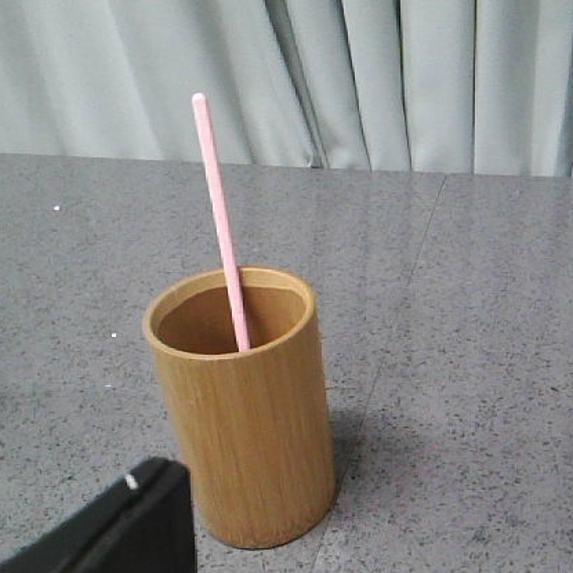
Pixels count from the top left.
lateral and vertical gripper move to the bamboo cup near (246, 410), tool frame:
left 6.8cm and down 8.1cm
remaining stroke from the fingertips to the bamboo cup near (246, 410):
18.1cm
